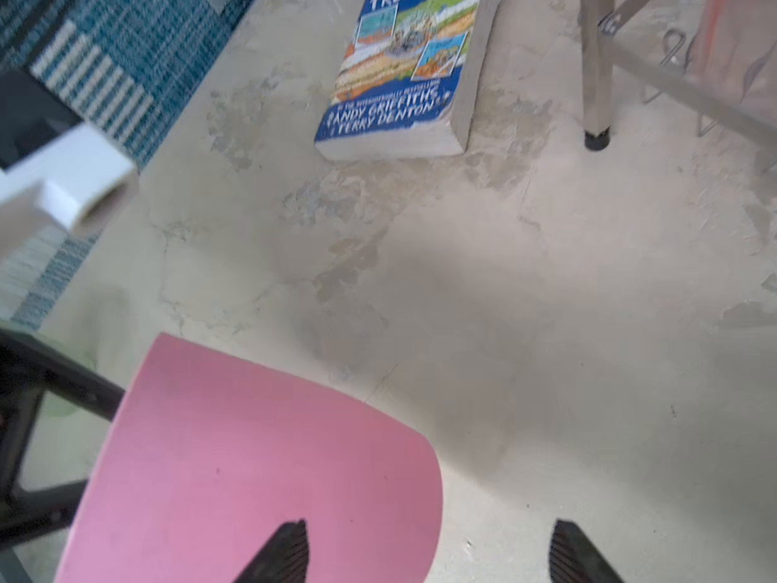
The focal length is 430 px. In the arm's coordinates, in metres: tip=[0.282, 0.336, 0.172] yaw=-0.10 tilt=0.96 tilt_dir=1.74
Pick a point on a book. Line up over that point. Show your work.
Book: pixel (403, 100)
Spot straight below the gripper: (529, 536)
Gap right in the picture ≈ -0.058 m
Gap up in the picture ≈ 0.282 m
Picture right, in the arm's axes = (cos(yaw), sin(yaw)) = (cos(-0.10), sin(-0.10)) = (0.995, -0.100)
Picture up, in the arm's axes = (-sin(yaw), cos(yaw)) = (0.100, 0.995)
Move = gap right · picture right + gap up · picture up = -0.058 · (0.995, -0.100) + 0.282 · (0.100, 0.995) = (-0.030, 0.286) m
Target = tip + move = (0.282, 0.336) + (-0.030, 0.286) = (0.252, 0.622) m
Distance to move = √((-0.030)² + 0.286²) = 0.288 m
Lined up before moving (within 0.02 m)? 0.288 ≥ 0.02, so no
